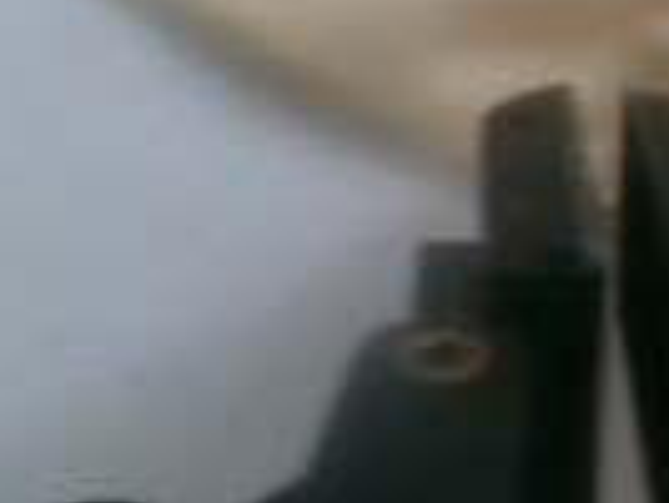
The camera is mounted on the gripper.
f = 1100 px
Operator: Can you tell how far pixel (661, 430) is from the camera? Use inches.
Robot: 3.4 inches
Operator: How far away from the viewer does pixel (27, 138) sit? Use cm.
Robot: 14.7 centimetres
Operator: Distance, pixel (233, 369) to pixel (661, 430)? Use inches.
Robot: 2.4 inches
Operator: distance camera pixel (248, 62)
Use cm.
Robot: 15.9 centimetres
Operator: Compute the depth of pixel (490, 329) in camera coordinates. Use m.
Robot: 0.079 metres
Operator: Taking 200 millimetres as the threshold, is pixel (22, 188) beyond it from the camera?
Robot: Nope
